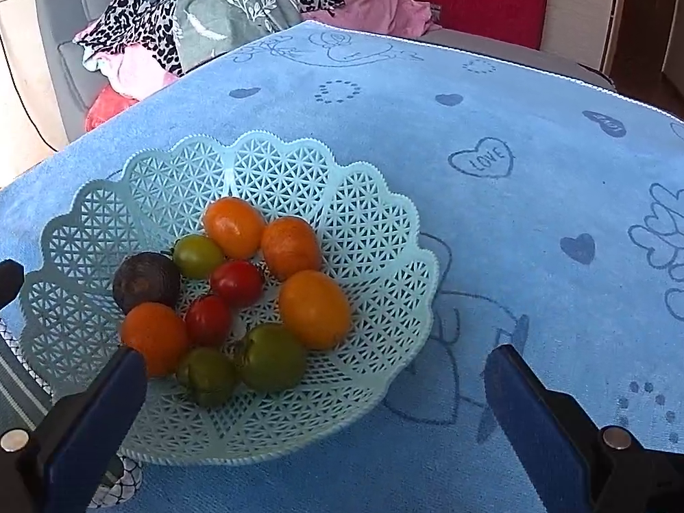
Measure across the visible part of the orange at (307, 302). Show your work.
Actual size ≈ 4.3 cm
Edges: (286, 280), (343, 338)
Size in the image = sqrt((343 - 286)^2 + (338 - 280)^2) = 81 px
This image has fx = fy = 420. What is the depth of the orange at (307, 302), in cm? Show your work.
Distance = focal length * actual size / size in the image = 420 * 4.3 / 81 = 22.3 cm
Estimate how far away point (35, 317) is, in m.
0.177
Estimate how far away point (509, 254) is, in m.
0.272
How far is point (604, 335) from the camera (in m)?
0.214
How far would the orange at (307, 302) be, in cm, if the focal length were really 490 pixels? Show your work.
Distance = focal length * actual size / size in the image = 490 * 4.3 / 81 = 26.0 cm
